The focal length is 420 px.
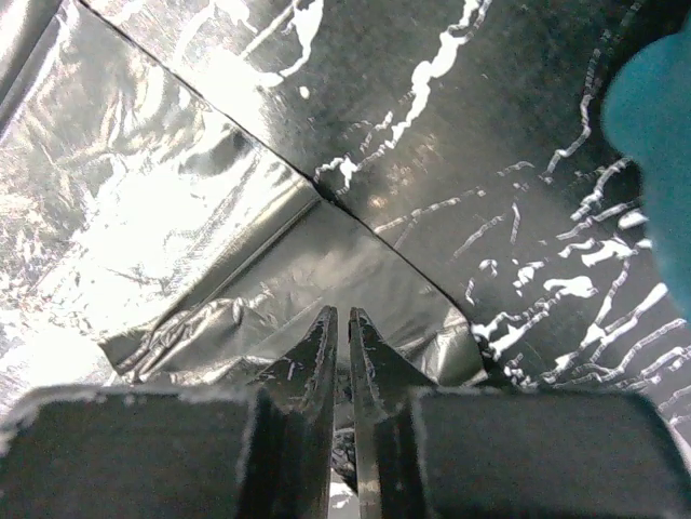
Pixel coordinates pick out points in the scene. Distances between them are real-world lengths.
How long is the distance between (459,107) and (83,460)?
0.441ft

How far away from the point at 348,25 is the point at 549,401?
118 mm

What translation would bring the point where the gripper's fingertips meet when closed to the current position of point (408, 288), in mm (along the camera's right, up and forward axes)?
(26, 9, 26)

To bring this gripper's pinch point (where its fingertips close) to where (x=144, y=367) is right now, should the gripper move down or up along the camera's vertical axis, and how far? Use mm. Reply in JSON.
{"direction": "down", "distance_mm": 27}

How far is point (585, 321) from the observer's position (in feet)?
0.640

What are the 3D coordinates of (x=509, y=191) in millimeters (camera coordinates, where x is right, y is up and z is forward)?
(58, 26, 154)

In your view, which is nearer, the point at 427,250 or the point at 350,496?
the point at 427,250

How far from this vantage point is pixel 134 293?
6.61 inches

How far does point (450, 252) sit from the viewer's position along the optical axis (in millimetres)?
167

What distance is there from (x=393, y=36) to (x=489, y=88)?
35 millimetres

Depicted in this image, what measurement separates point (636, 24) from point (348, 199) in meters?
0.102

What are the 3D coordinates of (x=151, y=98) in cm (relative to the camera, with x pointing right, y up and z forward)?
(-6.0, 5.0, 12.7)

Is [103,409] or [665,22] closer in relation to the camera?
[103,409]

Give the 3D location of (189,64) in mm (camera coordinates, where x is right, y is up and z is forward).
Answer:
(-47, 58, 123)

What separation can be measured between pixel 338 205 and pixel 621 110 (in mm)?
92

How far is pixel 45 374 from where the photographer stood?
19.1 centimetres

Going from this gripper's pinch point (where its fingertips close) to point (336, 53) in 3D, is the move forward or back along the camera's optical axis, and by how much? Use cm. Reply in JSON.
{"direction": "back", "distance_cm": 2.5}

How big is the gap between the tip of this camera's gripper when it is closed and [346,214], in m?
0.038

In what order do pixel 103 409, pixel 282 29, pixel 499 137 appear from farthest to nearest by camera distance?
pixel 499 137, pixel 282 29, pixel 103 409

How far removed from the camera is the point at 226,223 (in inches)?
6.01

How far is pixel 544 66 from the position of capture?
0.426ft

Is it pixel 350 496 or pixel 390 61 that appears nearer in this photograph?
pixel 390 61

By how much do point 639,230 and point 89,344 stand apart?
23.5cm

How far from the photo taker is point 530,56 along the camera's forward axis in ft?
0.420

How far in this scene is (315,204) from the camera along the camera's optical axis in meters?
0.151

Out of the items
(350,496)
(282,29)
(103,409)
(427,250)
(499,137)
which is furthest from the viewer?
(350,496)

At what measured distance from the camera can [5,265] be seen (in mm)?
157
